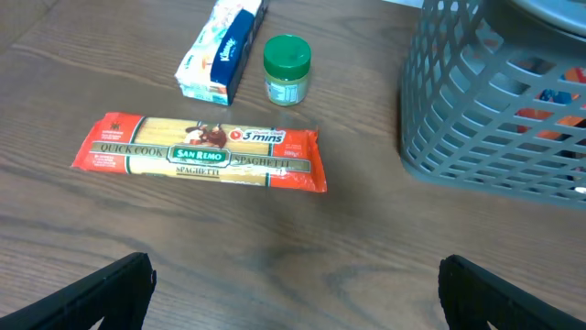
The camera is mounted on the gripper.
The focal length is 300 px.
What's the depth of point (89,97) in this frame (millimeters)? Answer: 449
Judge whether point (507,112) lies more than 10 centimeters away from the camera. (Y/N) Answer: Y
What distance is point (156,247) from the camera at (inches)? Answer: 13.9
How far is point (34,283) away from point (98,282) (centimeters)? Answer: 36.5
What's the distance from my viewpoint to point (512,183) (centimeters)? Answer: 36.8
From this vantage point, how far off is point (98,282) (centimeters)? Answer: 7.2
